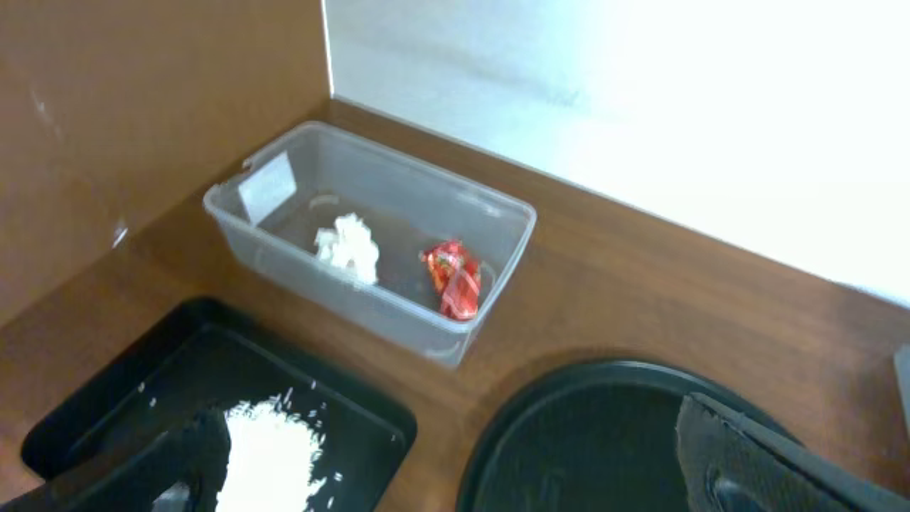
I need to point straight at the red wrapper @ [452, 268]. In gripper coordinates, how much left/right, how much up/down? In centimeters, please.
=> 0.5 centimeters to the left, 17.2 centimeters down
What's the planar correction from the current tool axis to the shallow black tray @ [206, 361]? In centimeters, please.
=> 24.6 centimeters to the left, 21.8 centimeters down
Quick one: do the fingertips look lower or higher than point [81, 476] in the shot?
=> higher
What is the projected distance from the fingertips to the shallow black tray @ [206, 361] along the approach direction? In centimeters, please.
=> 28.8 centimeters
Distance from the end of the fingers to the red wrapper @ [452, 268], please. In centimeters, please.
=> 43.6 centimeters
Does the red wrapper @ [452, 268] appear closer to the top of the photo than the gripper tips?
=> yes
